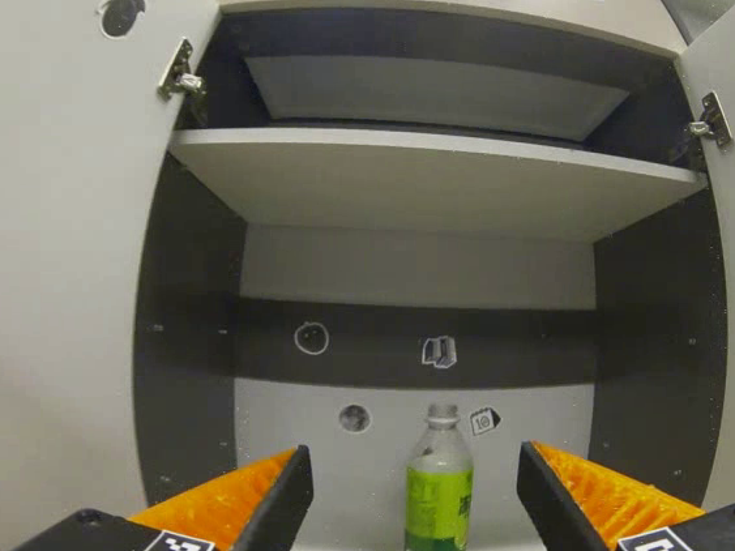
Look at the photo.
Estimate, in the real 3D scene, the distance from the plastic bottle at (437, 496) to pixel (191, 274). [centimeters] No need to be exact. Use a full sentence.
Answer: From the plastic bottle at (437, 496) to pixel (191, 274) it is 31 centimetres.
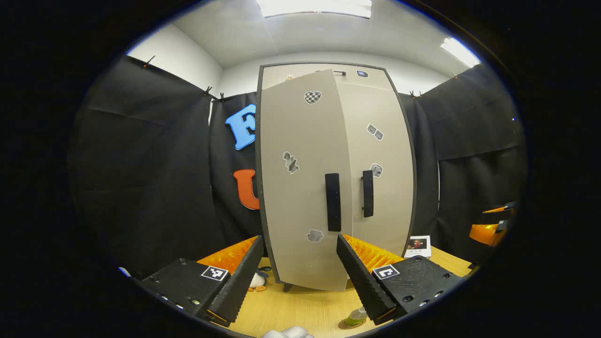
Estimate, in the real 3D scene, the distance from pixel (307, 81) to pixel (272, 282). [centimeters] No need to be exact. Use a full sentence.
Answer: From pixel (307, 81) to pixel (272, 282) it is 90 centimetres.
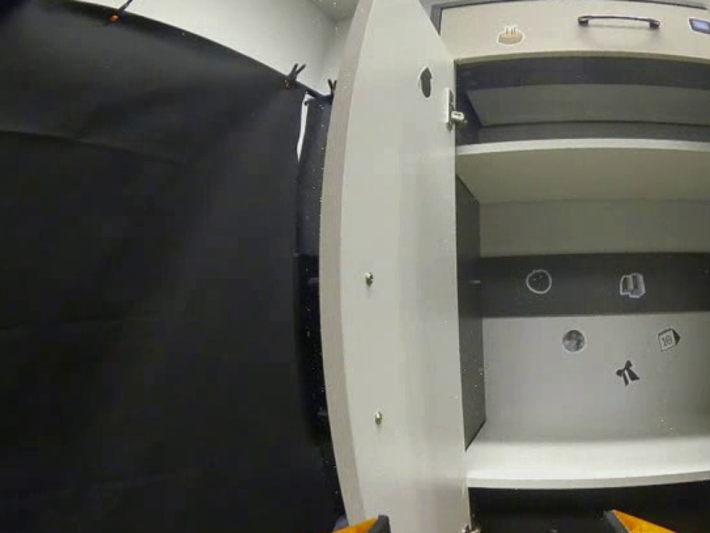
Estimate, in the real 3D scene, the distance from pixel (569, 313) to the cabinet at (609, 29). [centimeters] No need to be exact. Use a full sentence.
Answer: From pixel (569, 313) to the cabinet at (609, 29) it is 50 centimetres.
